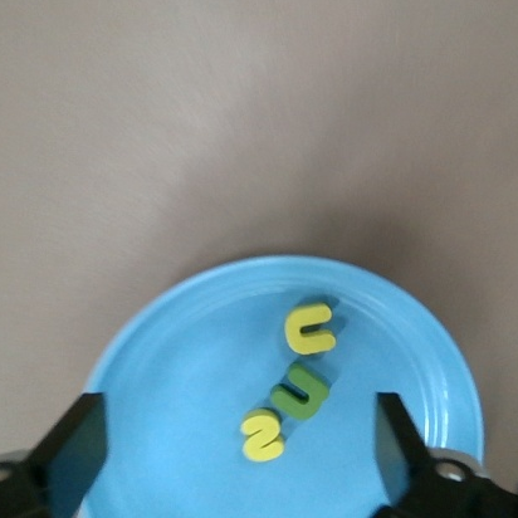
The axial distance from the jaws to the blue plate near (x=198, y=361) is 3.1 in.
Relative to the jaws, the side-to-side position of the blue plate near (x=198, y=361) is 1.1 in left.
